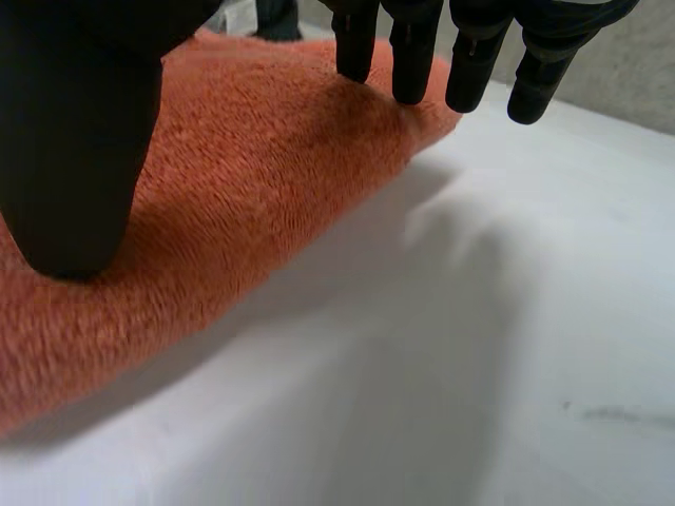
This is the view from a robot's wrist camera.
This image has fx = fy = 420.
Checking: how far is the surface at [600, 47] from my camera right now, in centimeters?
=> I'd estimate 50.7 centimeters.
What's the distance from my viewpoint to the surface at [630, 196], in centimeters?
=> Around 27.9 centimeters.
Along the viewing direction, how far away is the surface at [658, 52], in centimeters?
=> Somewhere near 47.4 centimeters.
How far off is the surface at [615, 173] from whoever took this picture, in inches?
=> Approximately 12.4 inches.
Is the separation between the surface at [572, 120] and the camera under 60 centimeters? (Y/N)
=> Y
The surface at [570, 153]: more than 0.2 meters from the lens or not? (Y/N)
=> Y
